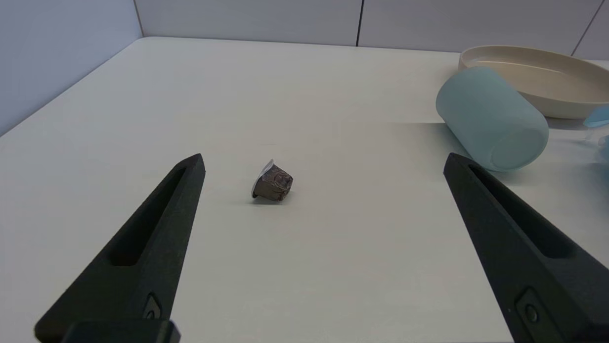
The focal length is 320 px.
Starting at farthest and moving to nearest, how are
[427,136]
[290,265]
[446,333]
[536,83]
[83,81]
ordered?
[536,83] > [83,81] > [427,136] > [290,265] > [446,333]

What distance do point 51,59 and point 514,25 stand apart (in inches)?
28.68

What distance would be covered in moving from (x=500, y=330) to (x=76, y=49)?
569 mm

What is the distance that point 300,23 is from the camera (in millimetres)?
594

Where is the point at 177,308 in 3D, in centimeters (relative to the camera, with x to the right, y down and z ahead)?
(-7.8, 8.4, 19.4)

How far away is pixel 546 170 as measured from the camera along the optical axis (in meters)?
0.32

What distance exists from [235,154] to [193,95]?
0.502ft

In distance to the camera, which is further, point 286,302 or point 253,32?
point 253,32

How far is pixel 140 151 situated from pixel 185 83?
169 millimetres

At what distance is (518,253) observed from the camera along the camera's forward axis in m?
0.08

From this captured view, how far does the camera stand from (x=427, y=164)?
1.053 feet

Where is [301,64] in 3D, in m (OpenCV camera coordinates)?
(-0.005, -0.176, 0.530)

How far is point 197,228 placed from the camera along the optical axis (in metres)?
0.24

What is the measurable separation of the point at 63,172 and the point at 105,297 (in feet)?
0.96

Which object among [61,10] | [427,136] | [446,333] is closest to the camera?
[446,333]

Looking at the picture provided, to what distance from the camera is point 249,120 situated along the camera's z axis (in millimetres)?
379

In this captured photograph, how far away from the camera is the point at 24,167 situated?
0.30m

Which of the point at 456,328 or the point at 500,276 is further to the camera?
the point at 456,328

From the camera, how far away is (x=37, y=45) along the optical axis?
1.246 feet

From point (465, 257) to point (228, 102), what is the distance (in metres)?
0.32

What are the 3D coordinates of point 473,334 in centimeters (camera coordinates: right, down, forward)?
(10.1, 9.8, 18.7)

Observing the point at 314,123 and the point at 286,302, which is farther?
the point at 314,123

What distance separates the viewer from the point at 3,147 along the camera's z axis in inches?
12.55
